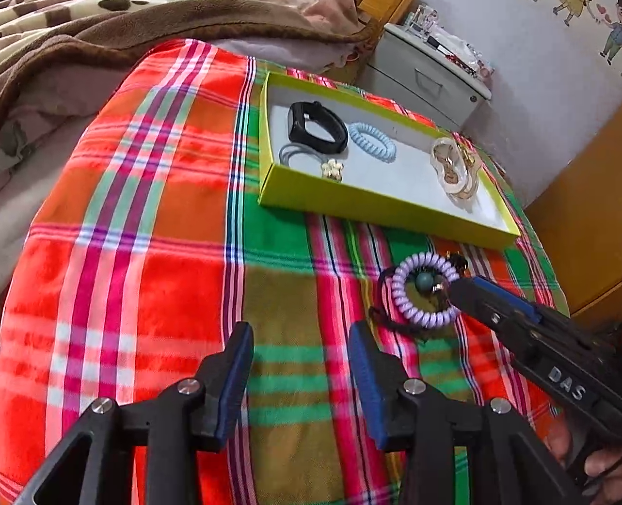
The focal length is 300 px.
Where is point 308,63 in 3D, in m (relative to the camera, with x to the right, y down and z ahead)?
(-0.002, -0.425, 0.574)

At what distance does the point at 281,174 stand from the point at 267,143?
0.029m

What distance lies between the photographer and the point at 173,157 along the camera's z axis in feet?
0.595

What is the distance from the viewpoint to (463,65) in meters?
0.781

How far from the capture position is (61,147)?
26.0cm

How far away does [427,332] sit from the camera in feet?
0.606

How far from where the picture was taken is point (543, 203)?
113.1cm

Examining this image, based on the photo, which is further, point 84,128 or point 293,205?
point 84,128

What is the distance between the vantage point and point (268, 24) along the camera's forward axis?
0.447 m

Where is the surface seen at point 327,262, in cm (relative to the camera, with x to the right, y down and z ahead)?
(1.0, 0.6, 18.5)

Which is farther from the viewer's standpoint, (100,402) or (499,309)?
(499,309)

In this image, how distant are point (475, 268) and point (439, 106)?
2.602 feet

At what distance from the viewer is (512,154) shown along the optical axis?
114.8cm

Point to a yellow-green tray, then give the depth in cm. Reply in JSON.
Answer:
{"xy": [376, 210], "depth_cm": 20.4}

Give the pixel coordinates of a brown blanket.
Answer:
(86, 16)

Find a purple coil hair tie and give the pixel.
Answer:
(425, 290)

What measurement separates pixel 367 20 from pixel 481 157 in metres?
0.673

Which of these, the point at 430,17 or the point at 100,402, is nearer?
the point at 100,402

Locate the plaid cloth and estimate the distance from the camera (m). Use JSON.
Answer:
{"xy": [158, 258], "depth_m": 0.139}

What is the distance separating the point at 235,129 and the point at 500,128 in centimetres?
138.8

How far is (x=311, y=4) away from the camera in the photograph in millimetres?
730
